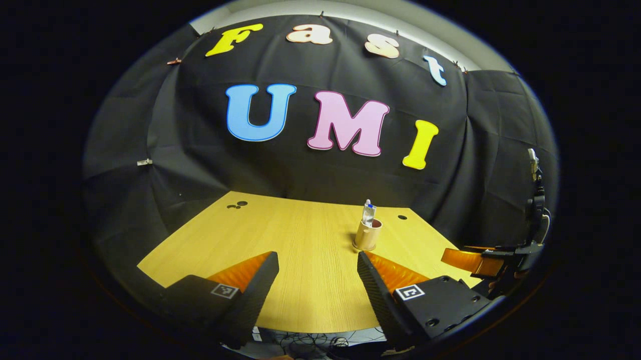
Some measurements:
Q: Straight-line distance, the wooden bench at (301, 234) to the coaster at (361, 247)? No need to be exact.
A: 0.22 m
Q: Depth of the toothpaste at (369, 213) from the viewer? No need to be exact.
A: 0.47 m
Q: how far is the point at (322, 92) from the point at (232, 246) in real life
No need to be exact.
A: 0.75 m
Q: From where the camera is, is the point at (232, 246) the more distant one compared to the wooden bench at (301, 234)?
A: no
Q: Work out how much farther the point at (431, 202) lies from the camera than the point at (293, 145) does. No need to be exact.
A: 0.15 m
